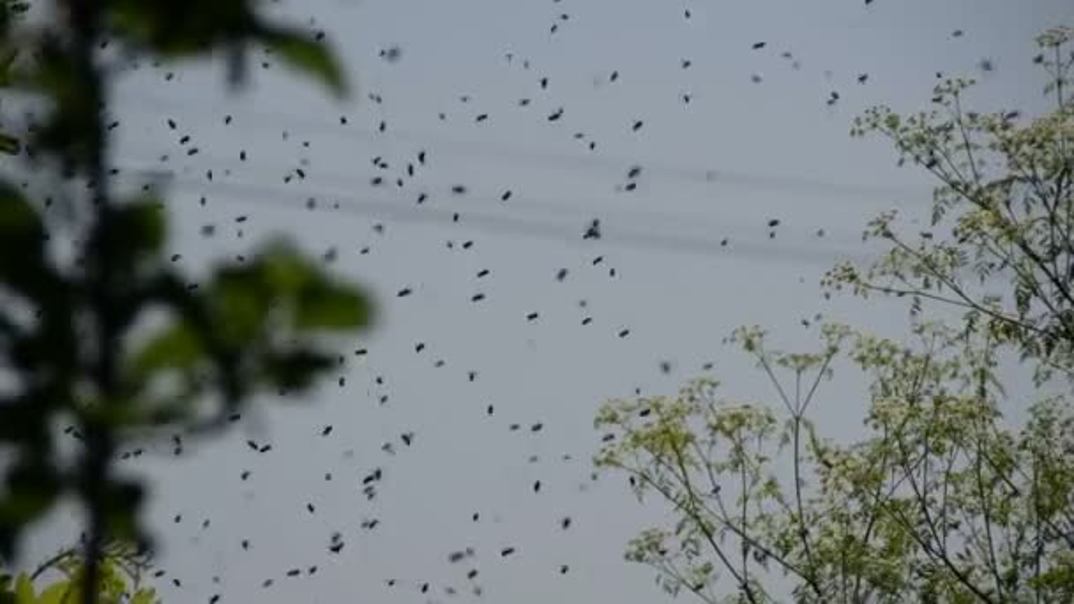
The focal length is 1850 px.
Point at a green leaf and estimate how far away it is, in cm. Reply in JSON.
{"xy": [306, 57], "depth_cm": 73.4}
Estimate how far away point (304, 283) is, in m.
0.68
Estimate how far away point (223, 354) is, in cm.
70.2
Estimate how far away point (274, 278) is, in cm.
68.5
